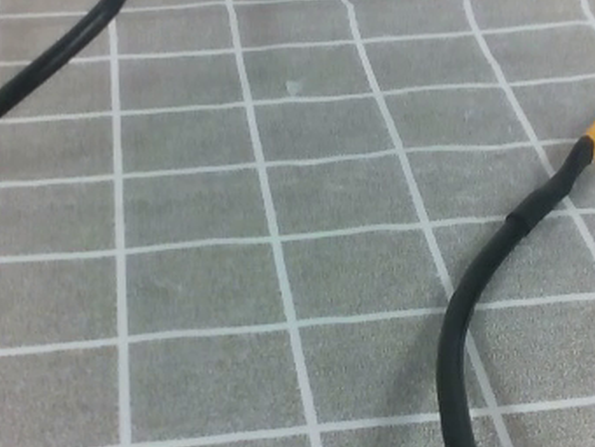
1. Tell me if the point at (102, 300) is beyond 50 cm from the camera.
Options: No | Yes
No
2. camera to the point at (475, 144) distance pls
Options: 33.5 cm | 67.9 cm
33.5 cm
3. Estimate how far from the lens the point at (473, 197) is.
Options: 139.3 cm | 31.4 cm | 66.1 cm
31.4 cm
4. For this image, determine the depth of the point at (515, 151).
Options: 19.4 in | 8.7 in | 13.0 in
13.0 in
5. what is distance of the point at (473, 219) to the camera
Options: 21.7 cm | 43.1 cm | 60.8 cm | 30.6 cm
30.6 cm
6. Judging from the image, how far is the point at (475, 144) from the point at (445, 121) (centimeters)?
1.5 cm
